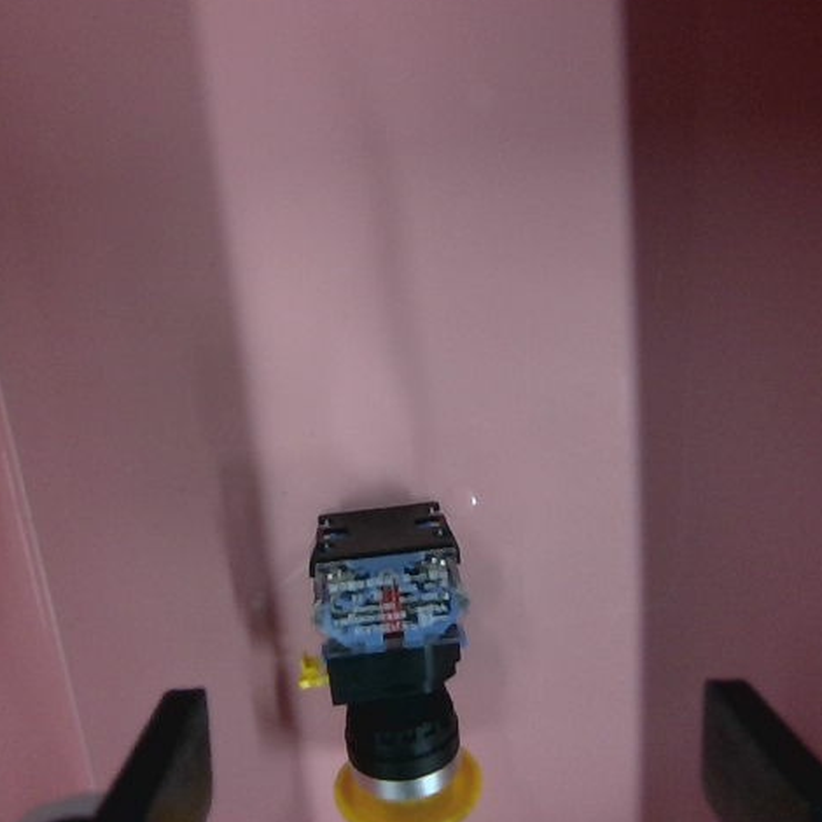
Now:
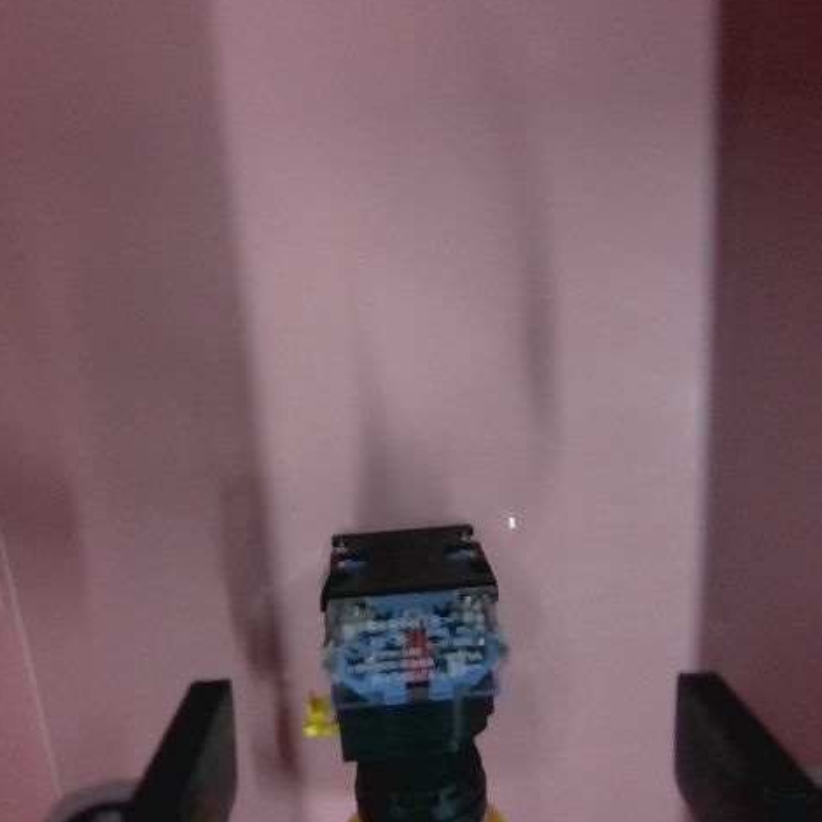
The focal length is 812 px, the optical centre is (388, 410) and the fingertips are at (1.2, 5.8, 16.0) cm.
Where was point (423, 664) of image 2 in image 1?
[397, 617]
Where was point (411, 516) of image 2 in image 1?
[386, 497]
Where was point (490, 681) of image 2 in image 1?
[455, 630]
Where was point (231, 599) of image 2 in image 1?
[232, 573]
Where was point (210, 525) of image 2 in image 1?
[213, 510]
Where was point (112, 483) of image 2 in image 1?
[128, 476]
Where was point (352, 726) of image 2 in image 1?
[339, 674]
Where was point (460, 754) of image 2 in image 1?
[433, 696]
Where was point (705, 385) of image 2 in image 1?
[633, 373]
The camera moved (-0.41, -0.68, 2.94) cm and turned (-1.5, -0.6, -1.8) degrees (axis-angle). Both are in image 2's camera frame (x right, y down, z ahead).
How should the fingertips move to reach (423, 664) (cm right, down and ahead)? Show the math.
In image 1: (397, 617)
Lens distortion: small
With the camera's turn undone = (397, 617) rotated by (1.5, 0.6, 1.8) degrees = (399, 595)
Disparity in y = 595 − 664 = -69 px
Pixels from centre = 595 − 410 = 185 px
Depth = (focal length × move down − pixels from centre × move ahead) / disparity = (812 × (-0.68) − 185 × 2.94) / (-69) = (-552.16 − 543.9) / (-69) = -1096.06 / (-69) = 15.9 cm
Right of the camera = (x − centre x) × depth / focal length = (423 − 388) × 15.9 / 812 = 0.7 cm
Down from the camera = (y − centre y) × depth / focal length = (664 − 410) × 15.9 / 812 = 5.0 cm
From the fingertips = (right, down, depth) − fingertips = (0.7, 5.0, 15.9) − (1.2, 5.8, 16.0) = (-0.5, -0.8, -0.1) cm
Would the fingertips close on that exact spot? yes
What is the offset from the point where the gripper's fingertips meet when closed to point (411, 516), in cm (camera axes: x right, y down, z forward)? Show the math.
In image 1: (386, 497)
Lens distortion: small
With the camera's turn undone = (386, 497) rotated by (1.5, 0.6, 1.8) degrees = (392, 476)
Disparity in y = 476 − 516 = -40 px
Pixels from centre = 476 − 410 = 66 px
Depth = (focal length × move down − pixels from centre × move ahead) / disparity = (812 × (-0.68) − 66 × 2.94) / (-40) = (-552.16 − 194.04) / (-40) = -746.2 / (-40) = 18.7 cm
Right of the camera = (x − centre x) × depth / focal length = (411 − 388) × 18.7 / 812 = 0.5 cm
Down from the camera = (y − centre y) × depth / focal length = (516 − 410) × 18.7 / 812 = 2.4 cm
From the fingertips = (right, down, depth) − fingertips = (0.5, 2.4, 18.7) − (1.2, 5.8, 16.0) = (-0.7, -3.4, 2.7) cm
Would the fingertips close on that exact spot? no
